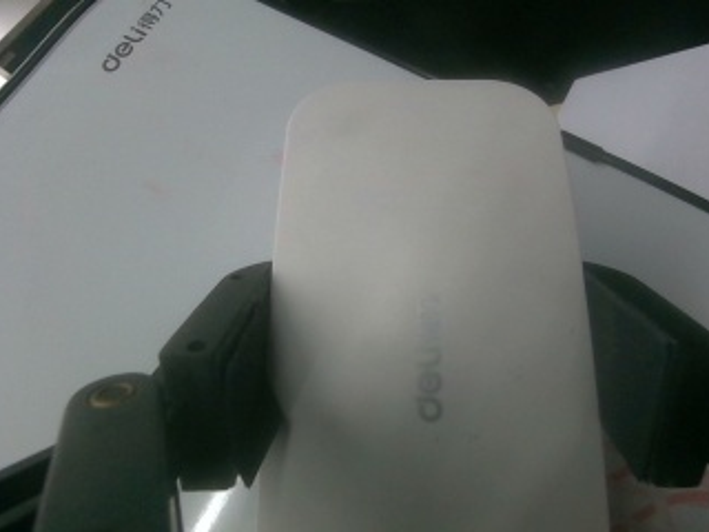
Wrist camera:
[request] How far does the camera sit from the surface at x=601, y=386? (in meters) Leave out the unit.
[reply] 0.083
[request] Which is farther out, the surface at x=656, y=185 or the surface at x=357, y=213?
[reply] surface at x=656, y=185
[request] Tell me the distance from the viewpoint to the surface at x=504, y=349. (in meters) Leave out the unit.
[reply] 0.085
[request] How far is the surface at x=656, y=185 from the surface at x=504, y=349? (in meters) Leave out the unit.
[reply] 0.075
